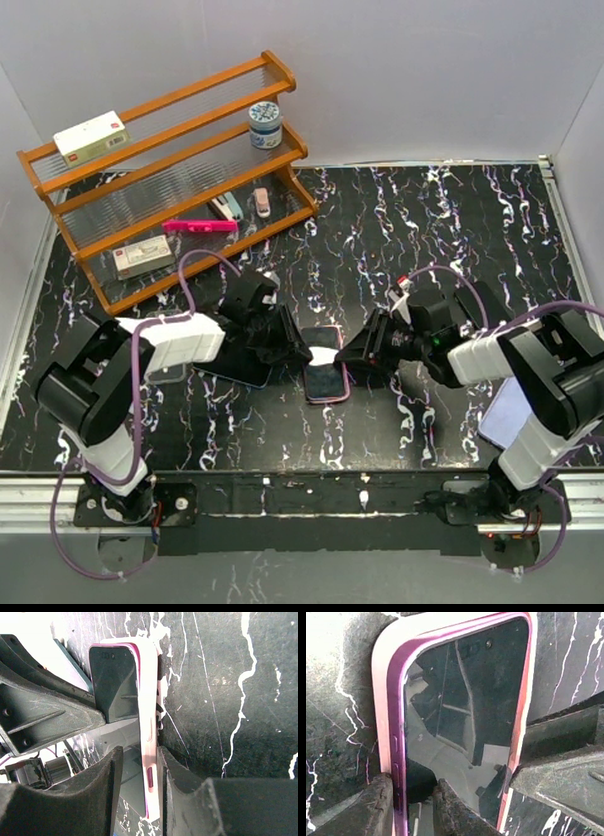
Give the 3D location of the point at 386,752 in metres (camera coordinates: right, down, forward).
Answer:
(-0.026, 0.011, 0.134)

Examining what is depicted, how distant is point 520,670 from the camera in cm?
15.7

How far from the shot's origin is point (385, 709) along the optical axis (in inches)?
4.83

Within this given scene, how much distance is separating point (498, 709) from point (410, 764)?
0.159ft

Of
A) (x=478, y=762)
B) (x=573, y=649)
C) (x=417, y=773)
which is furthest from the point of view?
(x=573, y=649)

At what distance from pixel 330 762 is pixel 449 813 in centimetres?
5.3

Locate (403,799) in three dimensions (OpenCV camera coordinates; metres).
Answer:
(-0.020, 0.029, 0.137)

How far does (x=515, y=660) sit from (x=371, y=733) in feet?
0.21

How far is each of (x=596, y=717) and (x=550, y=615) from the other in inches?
2.31

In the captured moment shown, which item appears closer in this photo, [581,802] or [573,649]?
[581,802]

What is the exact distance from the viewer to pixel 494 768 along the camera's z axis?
0.17m

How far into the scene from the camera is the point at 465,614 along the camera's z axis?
0.13 metres

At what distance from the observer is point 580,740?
0.20 meters

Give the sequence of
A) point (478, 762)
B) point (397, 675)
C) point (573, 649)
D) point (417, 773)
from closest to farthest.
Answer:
point (397, 675), point (417, 773), point (478, 762), point (573, 649)

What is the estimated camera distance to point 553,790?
0.17 meters

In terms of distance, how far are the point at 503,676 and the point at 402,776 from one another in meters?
0.06

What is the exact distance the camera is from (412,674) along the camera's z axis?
0.12 m

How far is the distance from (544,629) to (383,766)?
10.7cm

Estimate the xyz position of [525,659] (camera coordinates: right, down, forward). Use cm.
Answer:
(2.9, -2.7, 15.6)

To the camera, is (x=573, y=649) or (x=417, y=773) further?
(x=573, y=649)

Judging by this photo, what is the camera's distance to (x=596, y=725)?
0.20 meters

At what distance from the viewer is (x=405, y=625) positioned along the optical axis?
0.12m
